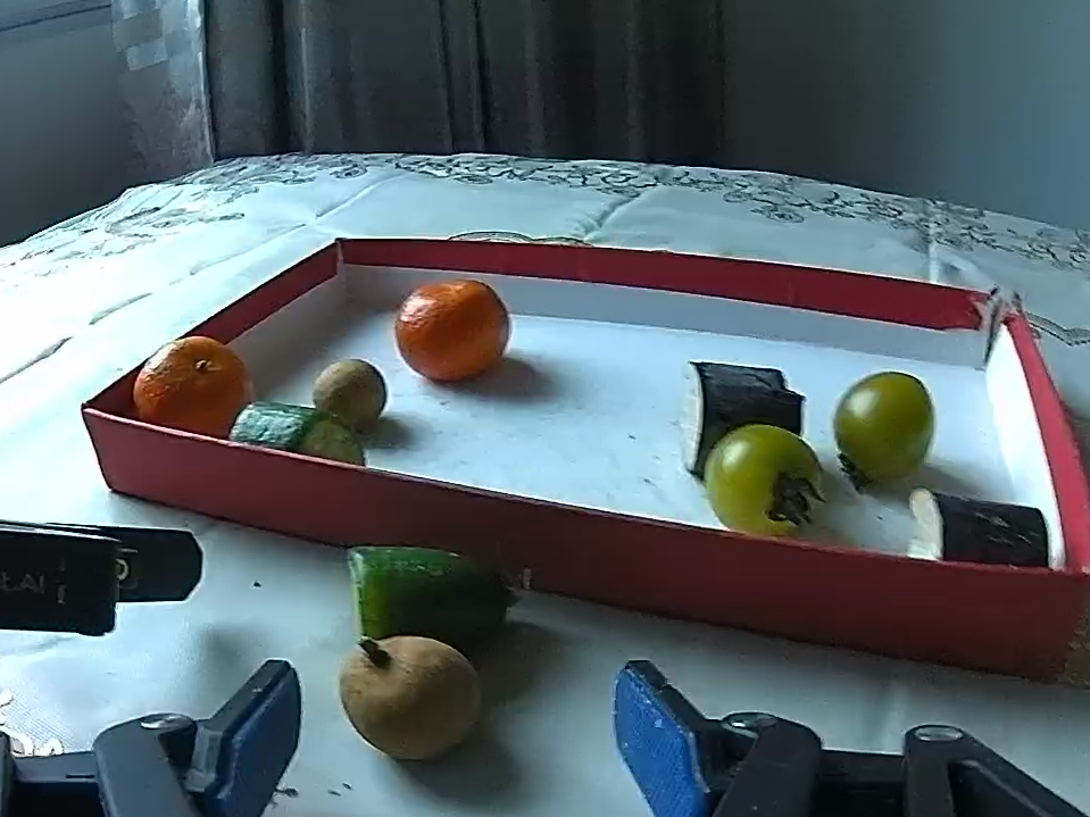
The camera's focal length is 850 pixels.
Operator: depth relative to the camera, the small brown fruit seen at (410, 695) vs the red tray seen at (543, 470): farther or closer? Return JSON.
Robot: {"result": "closer"}
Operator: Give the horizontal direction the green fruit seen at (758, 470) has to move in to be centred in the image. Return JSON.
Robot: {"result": "left"}
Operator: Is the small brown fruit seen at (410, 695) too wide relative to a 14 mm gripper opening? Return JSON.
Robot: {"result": true}
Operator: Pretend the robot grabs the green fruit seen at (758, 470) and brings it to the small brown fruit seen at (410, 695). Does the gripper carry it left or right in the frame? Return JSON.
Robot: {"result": "left"}
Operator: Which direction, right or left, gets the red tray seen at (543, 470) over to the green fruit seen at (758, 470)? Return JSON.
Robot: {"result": "right"}
